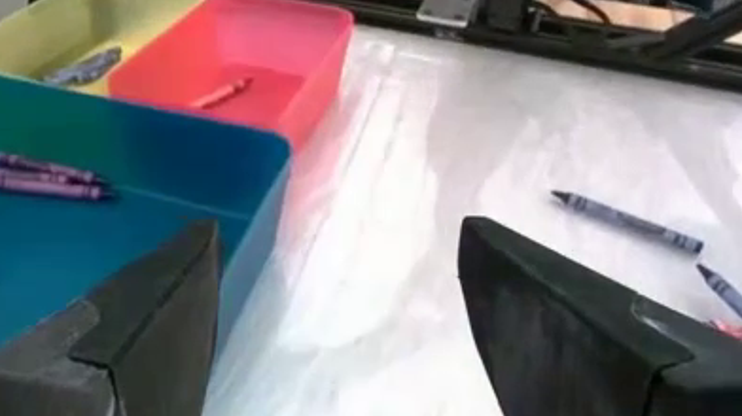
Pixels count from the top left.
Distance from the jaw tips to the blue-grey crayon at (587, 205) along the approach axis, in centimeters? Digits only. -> 28.6
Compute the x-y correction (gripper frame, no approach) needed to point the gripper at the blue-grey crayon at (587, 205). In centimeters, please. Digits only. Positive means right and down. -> [19.9, 12.9]
